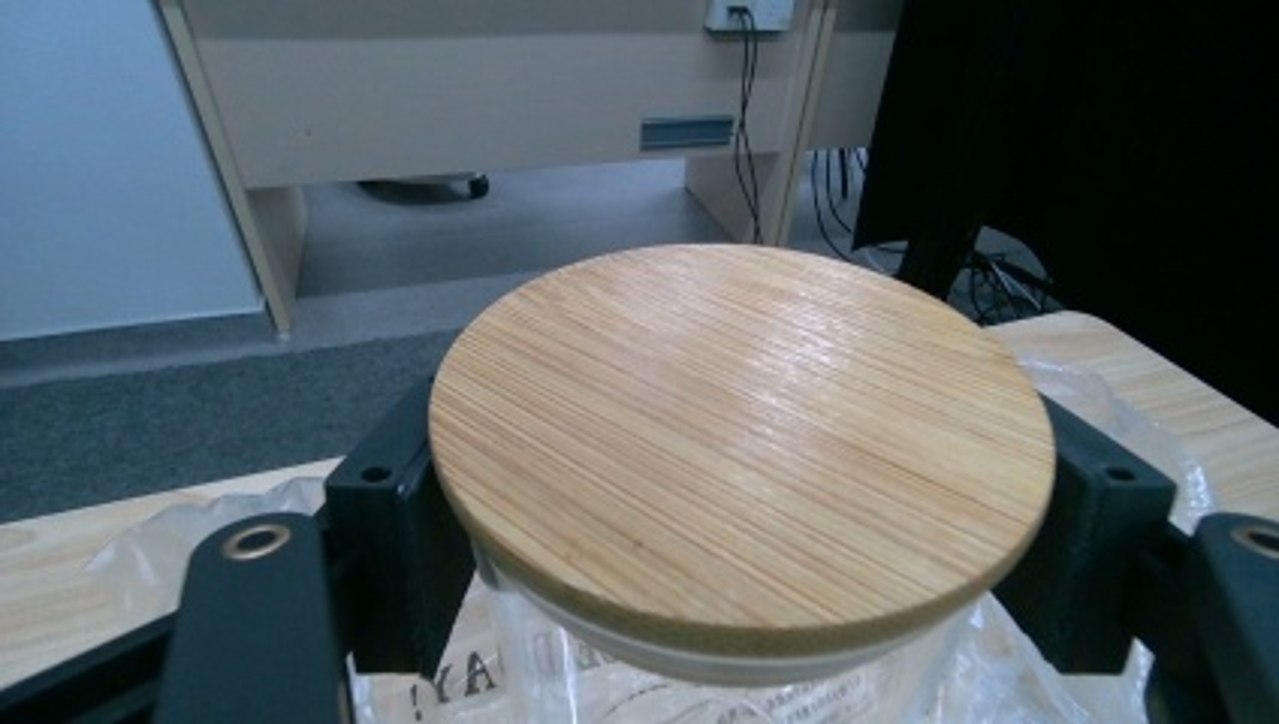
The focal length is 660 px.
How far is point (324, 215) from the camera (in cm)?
186.2
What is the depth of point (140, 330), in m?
1.360
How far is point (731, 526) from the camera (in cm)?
6.1
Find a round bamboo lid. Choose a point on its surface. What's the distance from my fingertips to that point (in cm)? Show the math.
Where the fingertips would meet: pixel (695, 405), depth ≈ 11.4 cm
Round bamboo lid: pixel (743, 435), depth ≈ 7.0 cm
Ahead = object depth − fingertip depth = 7.0 − 11.4 = -4.4 cm
Right of the fingertips ≈ 0.1 cm
Down from the fingertips ≈ 0.0 cm
Total distance = √(ahead² + right² + down²) = √((-4.4)² + 0.1² + 0.0²) = 4.4 cm
